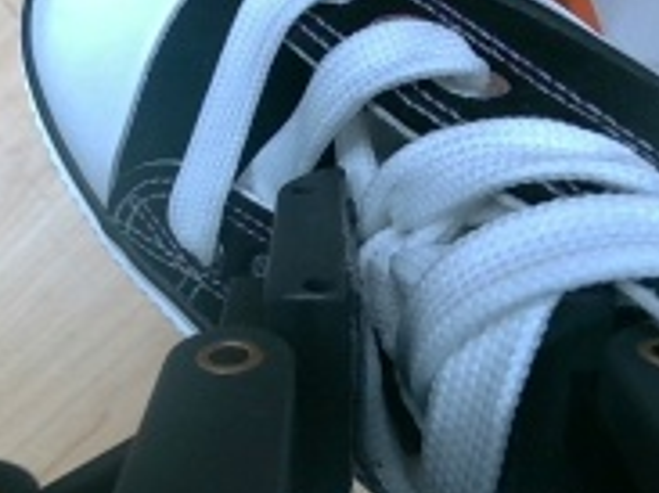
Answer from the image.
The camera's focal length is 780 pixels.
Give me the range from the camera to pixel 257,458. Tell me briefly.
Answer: About 64 mm.
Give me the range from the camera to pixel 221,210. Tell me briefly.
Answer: Depth: 130 mm.
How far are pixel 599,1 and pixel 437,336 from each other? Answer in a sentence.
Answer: It comes to 198 mm.
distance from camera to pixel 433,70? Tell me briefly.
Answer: About 106 mm.
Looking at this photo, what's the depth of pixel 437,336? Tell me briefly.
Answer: About 88 mm.
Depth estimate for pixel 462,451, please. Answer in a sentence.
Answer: It's 87 mm away.
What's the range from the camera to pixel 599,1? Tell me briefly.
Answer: Around 249 mm.
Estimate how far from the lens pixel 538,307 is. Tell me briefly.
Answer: Maybe 85 mm.
